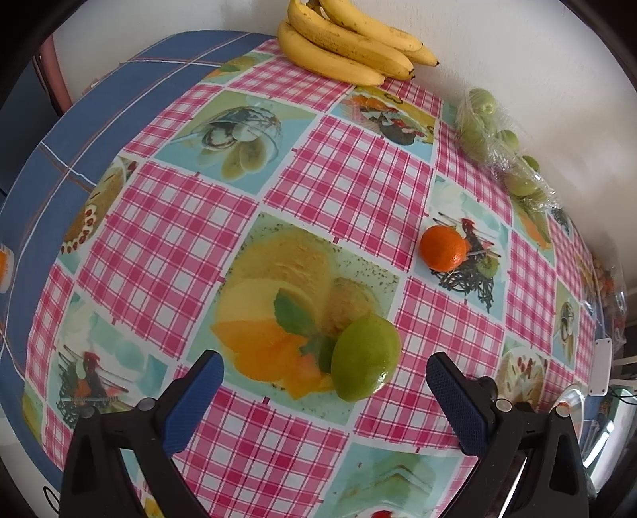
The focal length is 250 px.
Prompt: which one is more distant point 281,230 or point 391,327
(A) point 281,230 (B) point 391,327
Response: A

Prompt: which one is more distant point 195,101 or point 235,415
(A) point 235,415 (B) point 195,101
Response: B

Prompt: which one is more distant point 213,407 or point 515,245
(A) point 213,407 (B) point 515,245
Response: B

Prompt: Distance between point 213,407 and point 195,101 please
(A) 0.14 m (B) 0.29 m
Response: B

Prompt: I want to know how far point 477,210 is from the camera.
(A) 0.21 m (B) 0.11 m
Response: A

